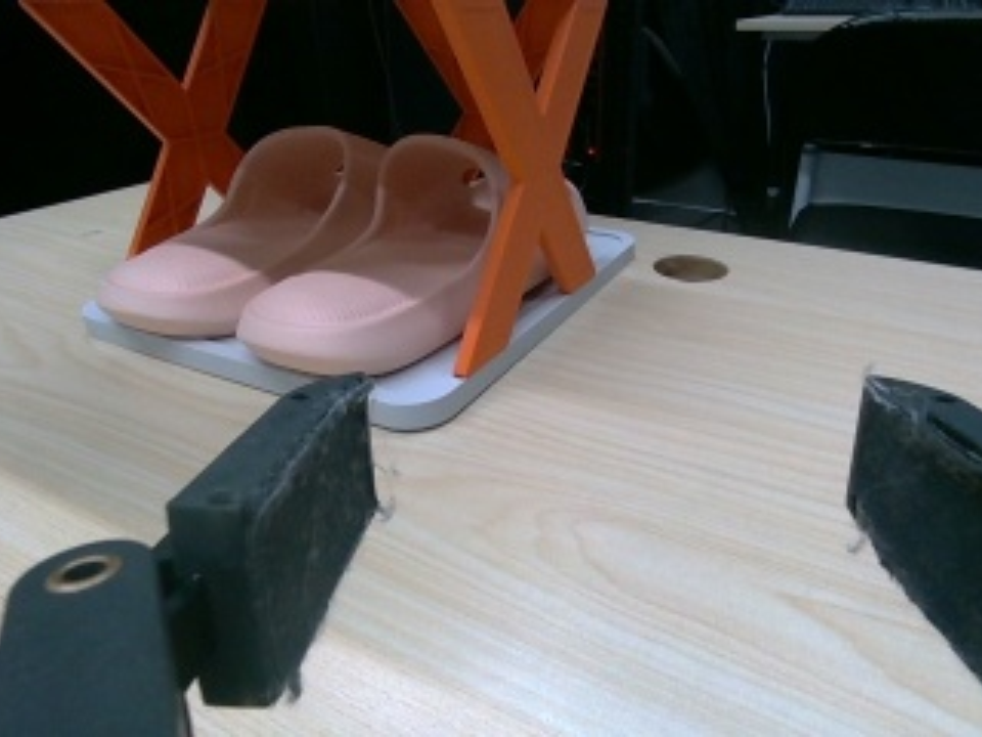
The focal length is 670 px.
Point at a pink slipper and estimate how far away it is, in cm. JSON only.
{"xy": [296, 207], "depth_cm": 42.2}
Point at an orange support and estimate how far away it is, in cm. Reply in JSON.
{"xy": [185, 109], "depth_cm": 39.0}
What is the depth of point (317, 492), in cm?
7.8
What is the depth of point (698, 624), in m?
0.194
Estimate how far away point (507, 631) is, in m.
0.193
